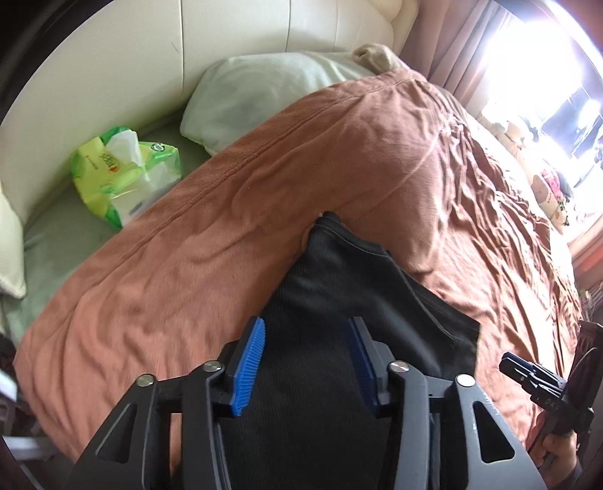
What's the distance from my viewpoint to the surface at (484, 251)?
Around 32.5 cm
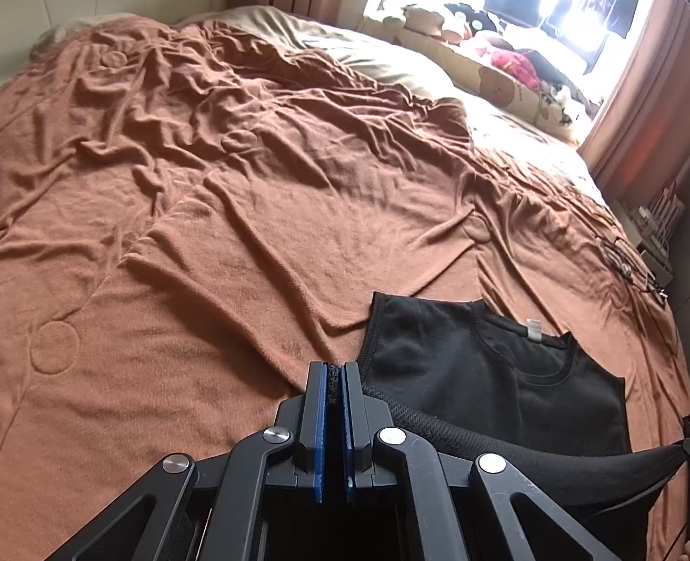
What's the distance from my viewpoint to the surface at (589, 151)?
Around 112.4 cm
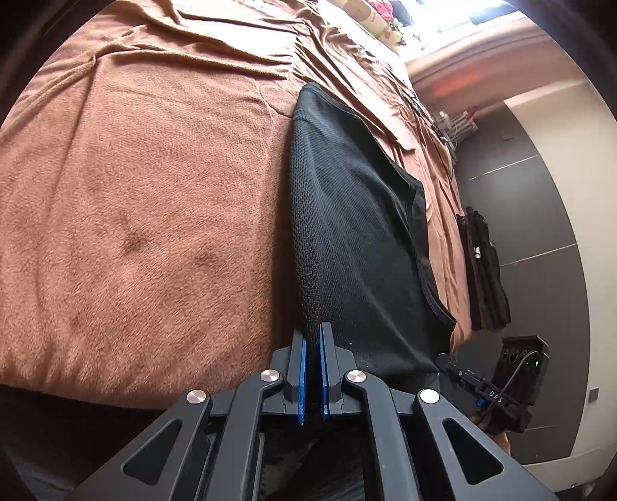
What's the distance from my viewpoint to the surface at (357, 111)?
Around 30.4 cm
